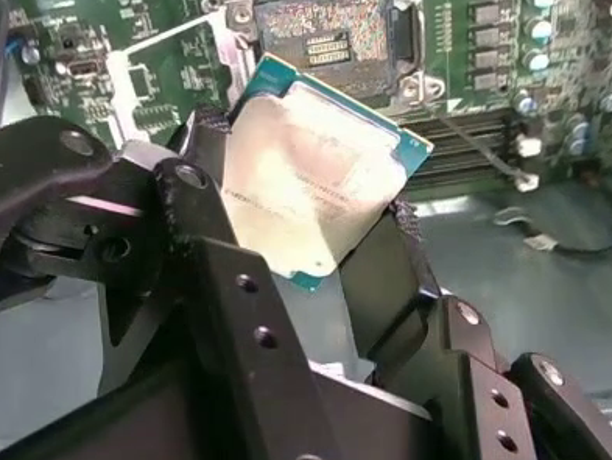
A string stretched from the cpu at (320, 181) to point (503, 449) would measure 2.9 in.
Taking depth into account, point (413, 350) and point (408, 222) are 1.5 in apart.
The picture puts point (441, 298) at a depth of 4.9 in.
